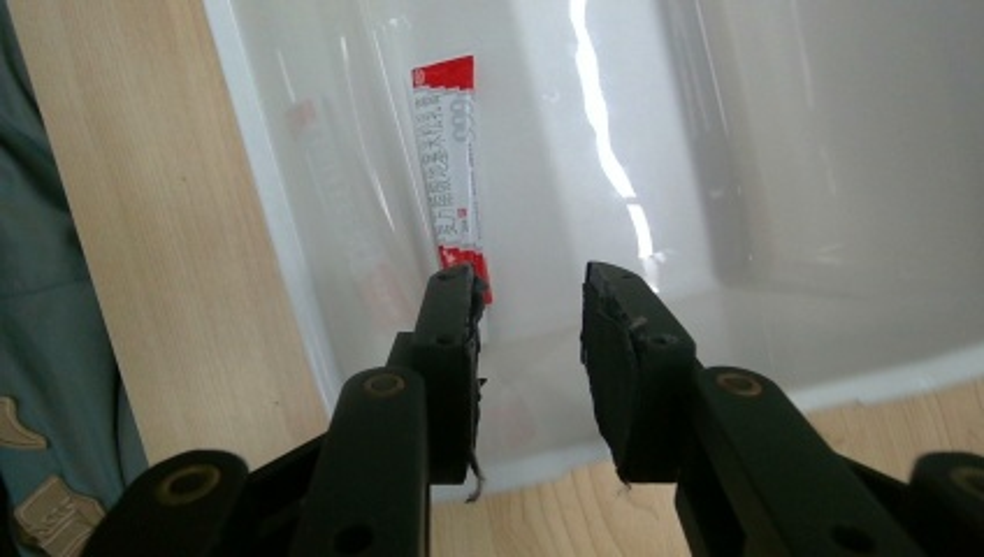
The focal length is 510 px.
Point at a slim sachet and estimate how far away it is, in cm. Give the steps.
Location: (451, 163)
Edges: (424, 184), (475, 180)
Size in pixels = sqrt((475 - 424)**2 + (184 - 180)**2) = 51 px
Physical size ~ 2.5 cm
Distance from the camera = focal length * physical size / size in pixels = 510 * 2.5 / 51 = 25.0 cm
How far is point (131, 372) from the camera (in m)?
0.264
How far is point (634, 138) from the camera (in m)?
0.242
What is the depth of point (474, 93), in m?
0.243
